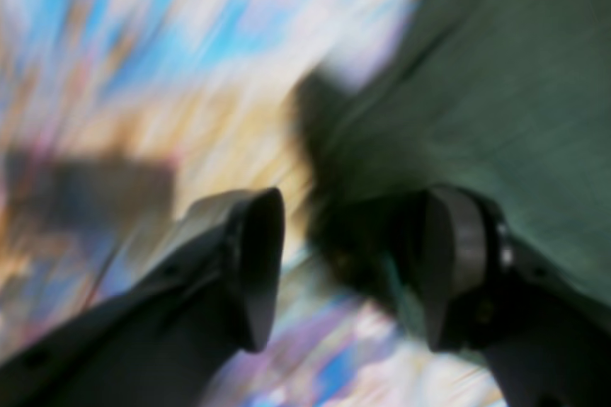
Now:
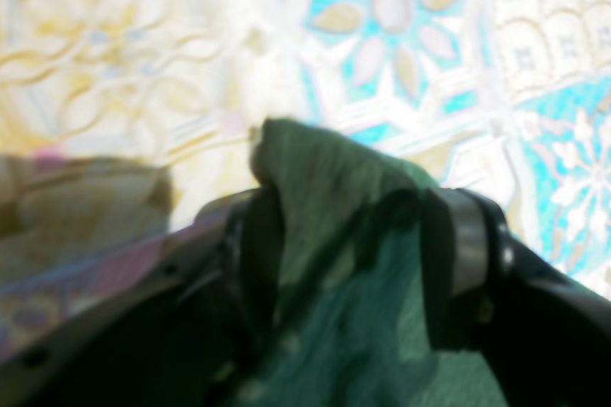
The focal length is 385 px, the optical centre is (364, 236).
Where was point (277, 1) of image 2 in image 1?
out of view
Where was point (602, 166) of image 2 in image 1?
out of view
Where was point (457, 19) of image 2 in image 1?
out of view
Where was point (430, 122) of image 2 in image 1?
out of view
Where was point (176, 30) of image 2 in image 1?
out of view
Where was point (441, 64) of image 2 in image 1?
out of view
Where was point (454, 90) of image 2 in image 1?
out of view
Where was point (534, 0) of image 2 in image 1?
out of view
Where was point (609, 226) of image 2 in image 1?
out of view
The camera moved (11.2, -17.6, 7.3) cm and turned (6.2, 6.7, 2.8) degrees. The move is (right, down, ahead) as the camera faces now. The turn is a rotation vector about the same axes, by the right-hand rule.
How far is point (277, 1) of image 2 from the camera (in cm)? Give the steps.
In image 1: out of view, so can't triangulate
Estimated depth ≈ 12.0 cm
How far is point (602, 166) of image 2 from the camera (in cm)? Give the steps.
In image 1: out of view, so can't triangulate
Estimated depth ≈ 18.8 cm
